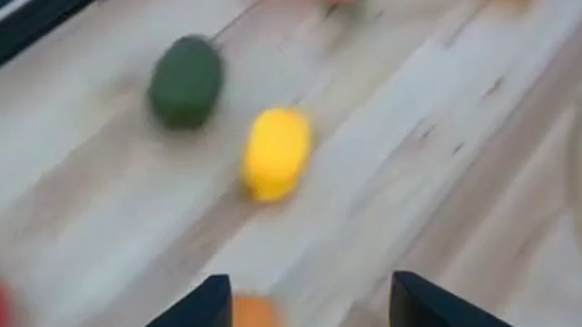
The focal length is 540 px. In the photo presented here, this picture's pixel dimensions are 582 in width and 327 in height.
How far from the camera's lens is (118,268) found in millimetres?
354

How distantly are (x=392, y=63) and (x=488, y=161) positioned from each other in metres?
0.115

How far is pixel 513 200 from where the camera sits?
0.427 metres

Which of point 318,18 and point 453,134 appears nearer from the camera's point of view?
point 453,134

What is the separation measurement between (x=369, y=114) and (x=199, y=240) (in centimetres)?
17.4

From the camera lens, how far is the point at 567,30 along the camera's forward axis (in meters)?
0.523

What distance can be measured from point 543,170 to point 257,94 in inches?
9.43

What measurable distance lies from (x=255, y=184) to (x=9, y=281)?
177 mm

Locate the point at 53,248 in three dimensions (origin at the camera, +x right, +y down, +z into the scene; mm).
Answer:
(-162, 58, 353)

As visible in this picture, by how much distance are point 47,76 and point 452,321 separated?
0.406m

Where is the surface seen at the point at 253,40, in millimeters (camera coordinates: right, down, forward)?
(-32, -103, 461)

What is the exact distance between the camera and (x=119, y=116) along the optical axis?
0.407 m

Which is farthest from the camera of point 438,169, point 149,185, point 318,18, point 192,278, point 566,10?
point 566,10

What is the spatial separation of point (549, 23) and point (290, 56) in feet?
0.834

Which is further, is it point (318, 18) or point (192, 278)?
point (318, 18)

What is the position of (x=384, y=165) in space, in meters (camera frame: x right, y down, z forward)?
(0.072, 0.003, 0.423)

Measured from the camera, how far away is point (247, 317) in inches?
11.92

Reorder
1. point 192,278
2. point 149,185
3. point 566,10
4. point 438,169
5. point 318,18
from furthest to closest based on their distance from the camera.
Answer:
point 566,10 → point 318,18 → point 438,169 → point 149,185 → point 192,278

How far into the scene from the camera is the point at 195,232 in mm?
375

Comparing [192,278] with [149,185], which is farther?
[149,185]

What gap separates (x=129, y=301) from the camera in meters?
0.345

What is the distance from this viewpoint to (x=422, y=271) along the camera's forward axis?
0.387m

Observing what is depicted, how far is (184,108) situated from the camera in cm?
37.9
